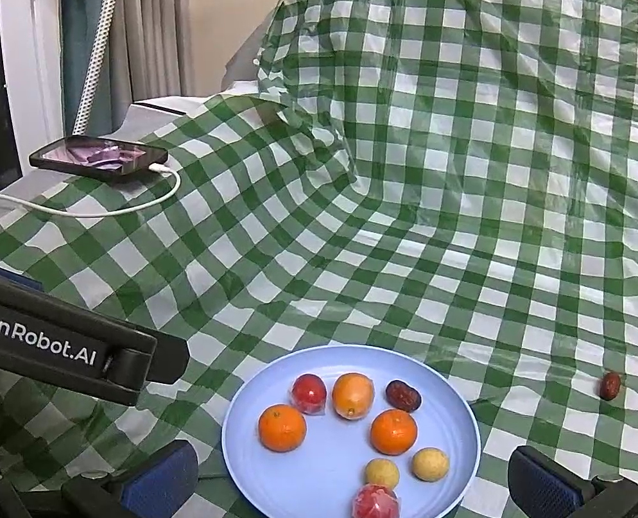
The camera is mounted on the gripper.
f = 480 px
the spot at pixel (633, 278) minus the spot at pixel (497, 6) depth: -8.8 cm
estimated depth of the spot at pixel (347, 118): 74.4 cm
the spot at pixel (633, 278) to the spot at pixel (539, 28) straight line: 38.6 cm
